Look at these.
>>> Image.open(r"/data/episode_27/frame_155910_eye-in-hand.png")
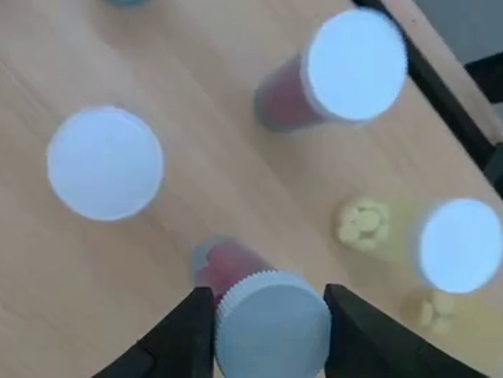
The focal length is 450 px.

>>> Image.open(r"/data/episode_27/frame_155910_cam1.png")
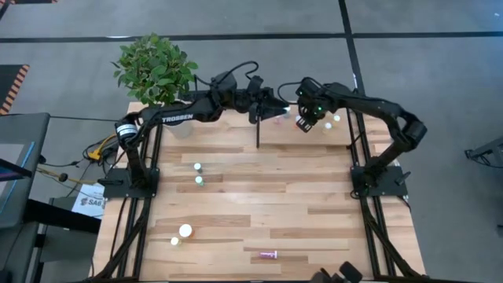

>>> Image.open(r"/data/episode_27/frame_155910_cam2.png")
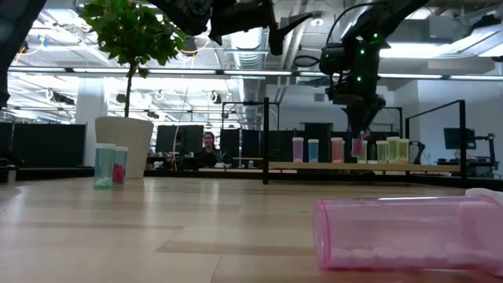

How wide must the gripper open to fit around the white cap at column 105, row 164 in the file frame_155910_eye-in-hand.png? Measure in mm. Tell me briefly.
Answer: Looks like 26 mm.
